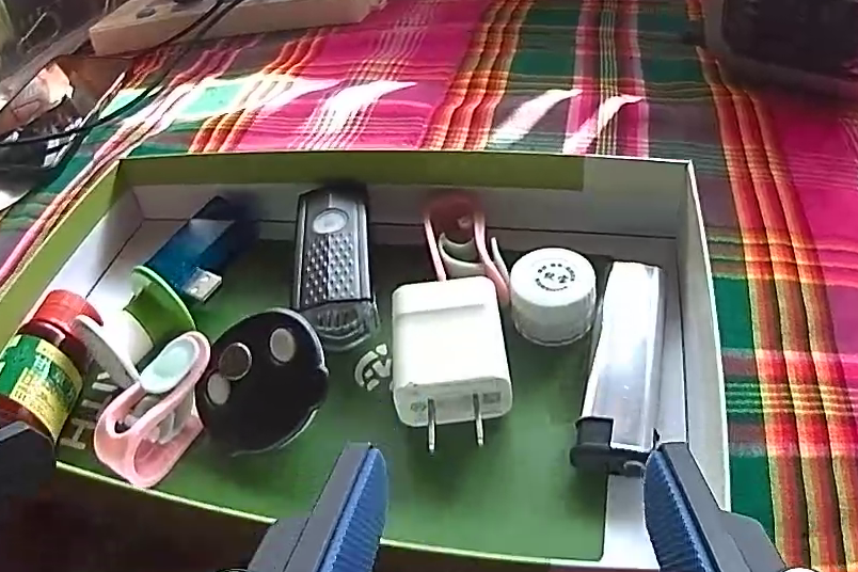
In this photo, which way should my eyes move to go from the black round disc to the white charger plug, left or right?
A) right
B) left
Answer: A) right
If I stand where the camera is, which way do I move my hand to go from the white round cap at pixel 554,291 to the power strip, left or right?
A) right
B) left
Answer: B) left
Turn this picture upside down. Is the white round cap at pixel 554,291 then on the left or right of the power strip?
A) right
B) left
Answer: B) left
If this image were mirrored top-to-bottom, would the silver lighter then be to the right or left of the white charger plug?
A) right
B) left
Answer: A) right
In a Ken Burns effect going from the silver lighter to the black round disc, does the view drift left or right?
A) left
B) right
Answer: A) left
